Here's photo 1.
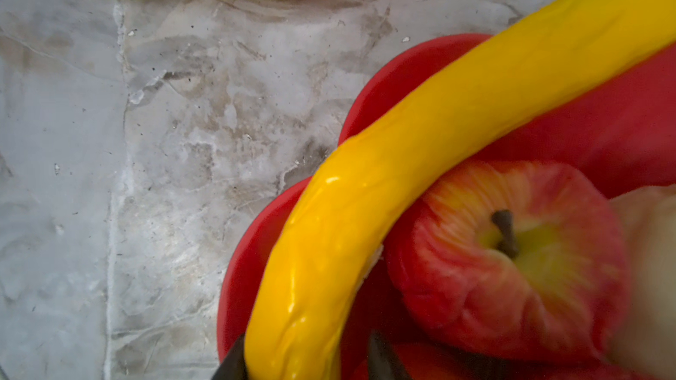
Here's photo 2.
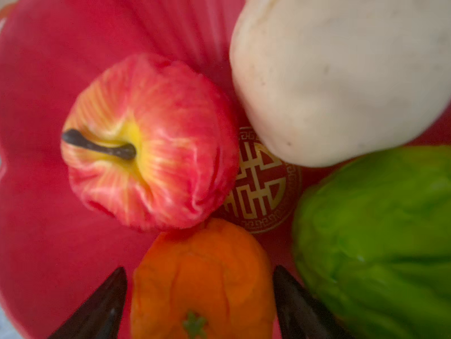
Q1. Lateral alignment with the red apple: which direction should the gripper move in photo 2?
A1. left

